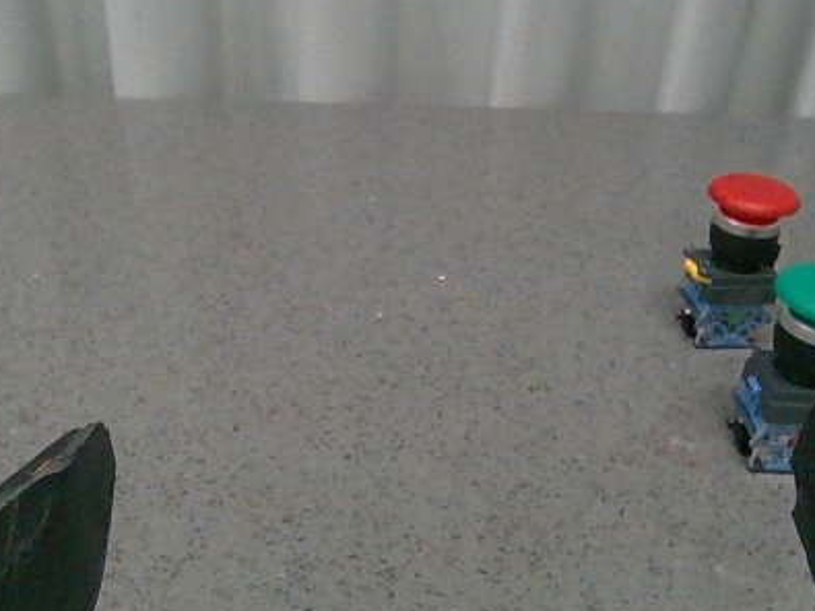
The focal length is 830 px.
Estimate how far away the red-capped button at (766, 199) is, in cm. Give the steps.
Physical size ~ 3.7 cm
Opposite edges: (712, 199), (799, 199)
Apparent size = 799 - 712 = 87 px
Distance from the camera = focal length * physical size / apparent size = 830 * 3.7 / 87 = 35.3 cm
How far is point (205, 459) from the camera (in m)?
0.315
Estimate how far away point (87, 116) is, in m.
0.661
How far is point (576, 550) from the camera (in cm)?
28.0
